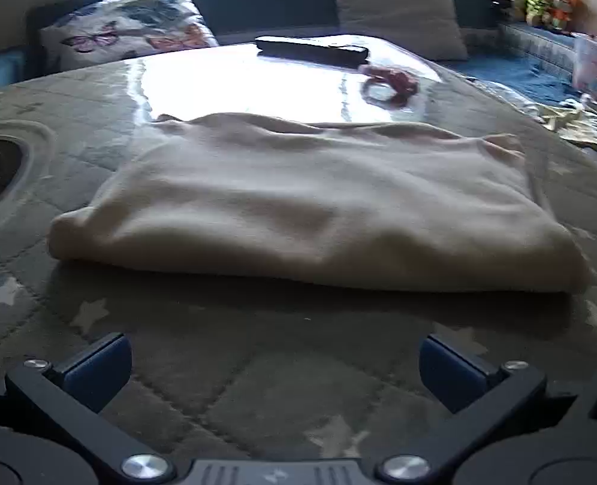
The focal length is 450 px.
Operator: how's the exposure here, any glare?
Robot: Dim foreground, strong glare near the back
Operator: In this image, which is closer: the point at (311, 205) or the surface at (138, 84)? Reply in plain English.
Robot: The point at (311, 205), it seems.
Operator: From the camera's point of view, is the surface at (585, 361) more than 8.2 cm away? (yes/no)
Robot: Yes
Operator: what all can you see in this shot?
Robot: A folded beige cloth, a black remote-like object and a small reddish item on a quilted star-patterned surface, with cushions behind and gripper jaws in front.
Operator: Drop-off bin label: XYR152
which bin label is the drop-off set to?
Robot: The drop-off bin label is XYR152.
Operator: When you look at this picture and think about how far things are from the camera, which would you say is nearer, the surface at (225, 227) or the surface at (160, 45)? Reply in plain English.
Robot: The surface at (225, 227) is nearer.
Operator: Which one's further back, the surface at (320, 334) or the surface at (352, 21)? Reply in plain English.
Robot: Looks like the surface at (352, 21).
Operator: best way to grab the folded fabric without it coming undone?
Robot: Pinch all layers at an edge, lift slowly
